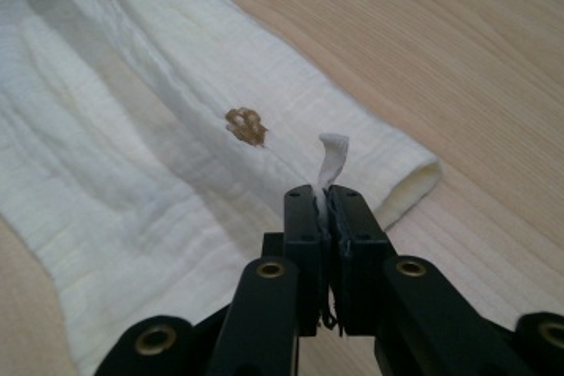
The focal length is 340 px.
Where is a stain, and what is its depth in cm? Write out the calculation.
Pixel: (248, 130)
Opposite edges: (229, 122), (266, 131)
Size in pixels = sqrt((266 - 229)**2 + (131 - 122)**2) = 38 px
Actual size ~ 1.8 cm
Distance from the camera = focal length * actual size / size in pixels = 340 * 1.8 / 38 = 16.1 cm
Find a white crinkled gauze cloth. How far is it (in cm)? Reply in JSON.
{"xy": [103, 82], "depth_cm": 19.2}
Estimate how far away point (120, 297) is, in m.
0.139
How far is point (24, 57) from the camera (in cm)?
19.9
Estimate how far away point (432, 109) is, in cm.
18.5
